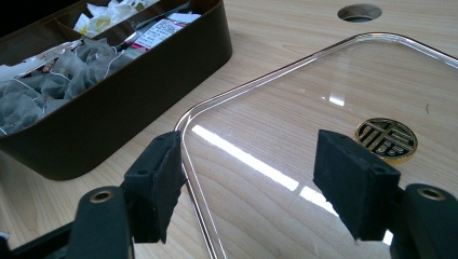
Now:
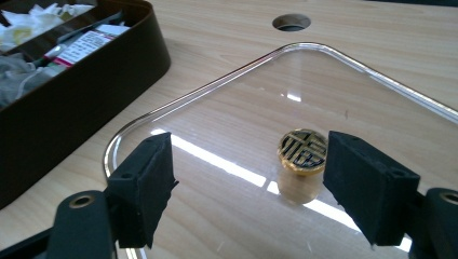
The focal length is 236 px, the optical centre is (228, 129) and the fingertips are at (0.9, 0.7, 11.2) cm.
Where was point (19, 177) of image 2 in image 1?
[102, 146]
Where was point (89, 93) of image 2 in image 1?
[162, 75]
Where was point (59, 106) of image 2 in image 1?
[138, 85]
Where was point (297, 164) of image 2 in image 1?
[377, 153]
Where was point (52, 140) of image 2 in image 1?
[129, 116]
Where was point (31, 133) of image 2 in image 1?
[115, 108]
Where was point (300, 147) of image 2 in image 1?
[379, 135]
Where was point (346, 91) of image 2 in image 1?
[426, 84]
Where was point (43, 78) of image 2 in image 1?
[125, 60]
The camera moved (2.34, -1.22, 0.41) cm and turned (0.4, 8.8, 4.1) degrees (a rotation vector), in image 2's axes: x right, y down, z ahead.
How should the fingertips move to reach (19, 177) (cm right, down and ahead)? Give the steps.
In image 1: (102, 146)
Lens distortion: small
With the camera's turn undone = (102, 146) rotated by (-0.4, -8.8, -4.1) degrees = (53, 161)
Disparity in x = 53 - 19 = 34 px
Pixels from centre = 53 - 228 = -175 px
Depth = (focal length * move right - pixels from centre * move ahead) / disparity = (236 * 2.34 - (-175) * 0.41) / 34 = (552.24 - (-71.75)) / 34 = 623.99 / 34 = 18.4 cm
Right of the camera: about -16.5 cm
Down from the camera: about 3.8 cm
From the fingertips = (right, down, depth) - fingertips = (-16.5, 3.8, 18.4) - (0.9, 0.7, 11.2) = (-17.4, 3.1, 7.2) cm
Between the fingers? no
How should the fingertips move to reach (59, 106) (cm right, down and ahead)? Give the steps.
In image 1: (138, 85)
Lens distortion: small
With the camera's turn undone = (138, 85) rotated by (-0.4, -8.8, -4.1) degrees = (91, 92)
Disparity in x = 91 - 59 = 32 px
Pixels from centre = 91 - 228 = -137 px
Depth = (focal length * move right - pixels from centre * move ahead) / disparity = (236 * 2.34 - (-137) * 0.41) / 32 = (552.24 - (-56.17)) / 32 = 608.41 / 32 = 19.0 cm
Right of the camera = (x - centre x) * depth / focal length = (59 - 228) * 19.0 / 236 = -13.6 cm
Down from the camera = (y - centre y) * depth / focal length = (106 - 129) * 19.0 / 236 = -1.9 cm
From the fingertips = (right, down, depth) - fingertips = (-13.6, -1.9, 19.0) - (0.9, 0.7, 11.2) = (-14.5, -2.6, 7.8) cm
Between the fingers? no
